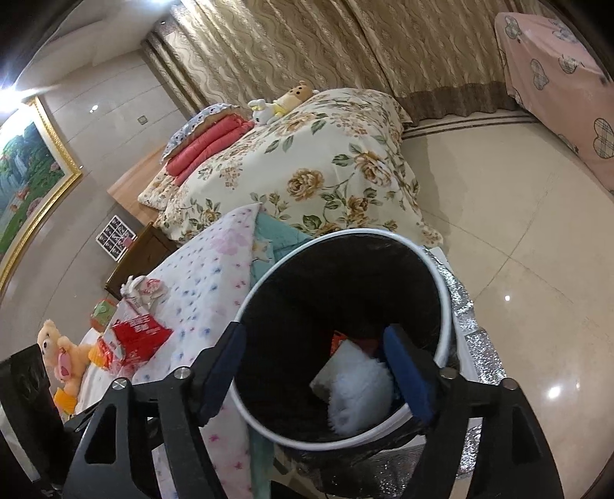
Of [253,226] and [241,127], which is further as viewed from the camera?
[241,127]

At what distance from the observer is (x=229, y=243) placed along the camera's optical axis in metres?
0.333

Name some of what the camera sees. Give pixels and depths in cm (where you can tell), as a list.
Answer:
- floral quilt [307,161]: 77.1 cm
- tiled floor [518,230]
- white paper [361,395]
- bin [443,307]: 13.7 cm
- teddy bear [61,349]

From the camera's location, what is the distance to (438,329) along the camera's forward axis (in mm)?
139

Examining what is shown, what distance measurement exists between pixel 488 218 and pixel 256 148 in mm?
952

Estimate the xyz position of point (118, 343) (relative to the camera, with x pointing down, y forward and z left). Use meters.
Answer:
(0.095, 0.200, 0.233)

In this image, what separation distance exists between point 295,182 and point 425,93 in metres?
1.358

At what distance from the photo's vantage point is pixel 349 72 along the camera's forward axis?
4.230ft

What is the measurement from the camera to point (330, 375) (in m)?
0.259

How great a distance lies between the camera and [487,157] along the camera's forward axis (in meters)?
0.865

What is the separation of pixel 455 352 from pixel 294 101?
1.323 metres

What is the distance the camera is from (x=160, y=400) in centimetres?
5.5

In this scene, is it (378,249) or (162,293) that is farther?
(162,293)

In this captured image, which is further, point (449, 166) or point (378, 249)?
point (449, 166)

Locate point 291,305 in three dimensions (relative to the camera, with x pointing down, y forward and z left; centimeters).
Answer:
(4.9, 27.4, 2.5)

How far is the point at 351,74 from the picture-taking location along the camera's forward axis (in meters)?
1.297

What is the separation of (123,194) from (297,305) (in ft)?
5.915

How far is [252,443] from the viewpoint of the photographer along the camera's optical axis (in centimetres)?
15.7
